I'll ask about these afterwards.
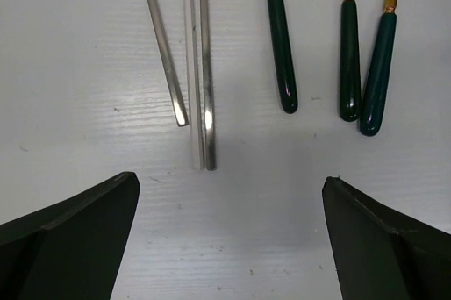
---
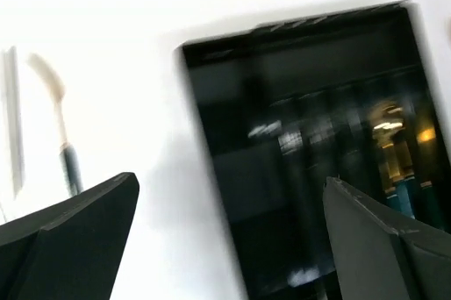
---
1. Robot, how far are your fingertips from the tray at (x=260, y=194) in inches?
~10.4 inches
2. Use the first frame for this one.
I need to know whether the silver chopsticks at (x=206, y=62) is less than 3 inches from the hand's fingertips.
no
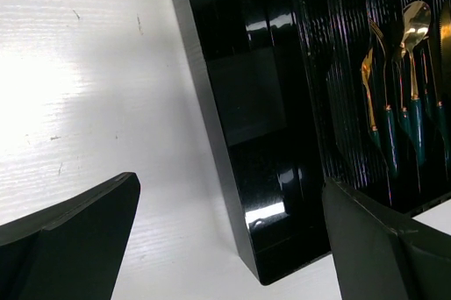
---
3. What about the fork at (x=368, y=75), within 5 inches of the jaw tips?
no
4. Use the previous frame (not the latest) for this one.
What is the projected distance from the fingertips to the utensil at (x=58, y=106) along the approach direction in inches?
~7.1 inches
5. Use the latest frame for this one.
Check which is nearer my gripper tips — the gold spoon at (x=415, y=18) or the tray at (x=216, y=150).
the tray
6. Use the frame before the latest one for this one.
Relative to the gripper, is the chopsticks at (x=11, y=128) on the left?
yes
